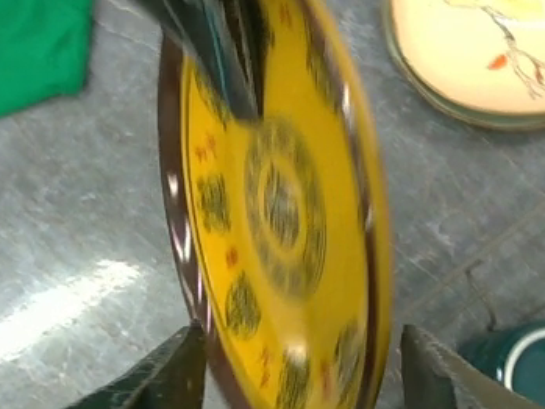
1. Need depth of the cream plate at (502, 8) from the camera.
51.9 cm
2. distance from camera to point (509, 170)?
49.7 cm
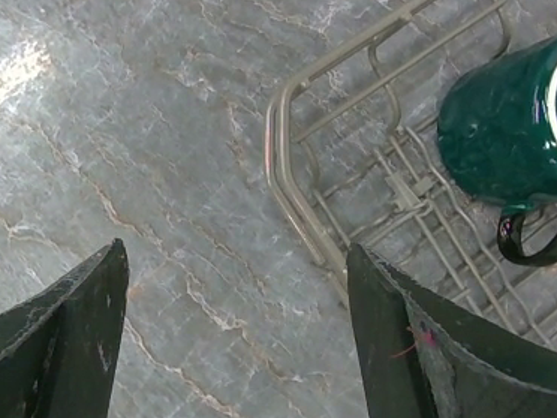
3. Need depth of point (123, 138) from the camera.
32.2 cm
4. distance from camera to the dark green mug at (554, 126)?
27.3 cm
